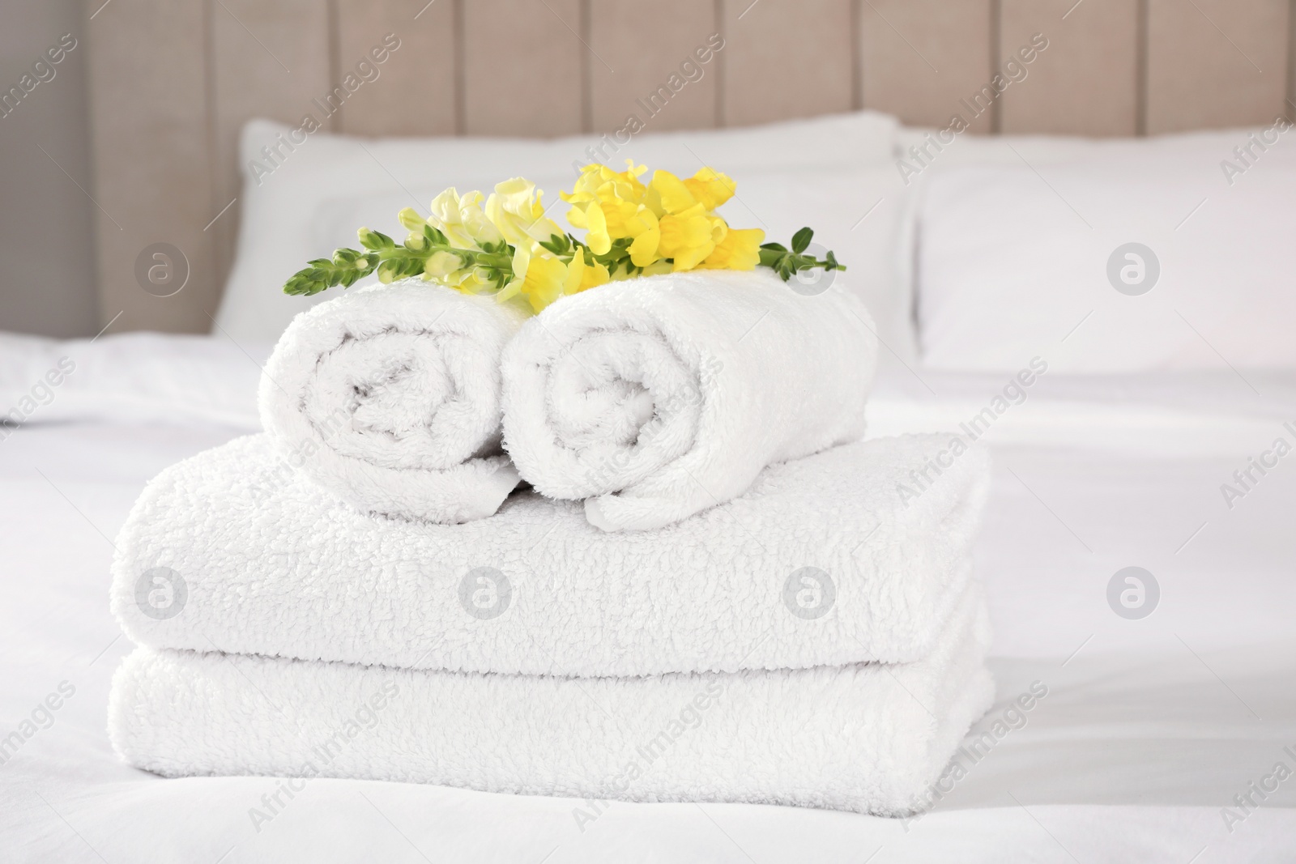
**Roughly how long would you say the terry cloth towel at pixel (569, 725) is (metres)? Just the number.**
0.323

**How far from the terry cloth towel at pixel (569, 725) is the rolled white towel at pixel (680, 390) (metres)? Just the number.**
0.130

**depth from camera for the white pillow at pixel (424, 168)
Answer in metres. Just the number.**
1.691

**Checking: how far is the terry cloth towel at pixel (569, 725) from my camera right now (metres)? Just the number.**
0.600

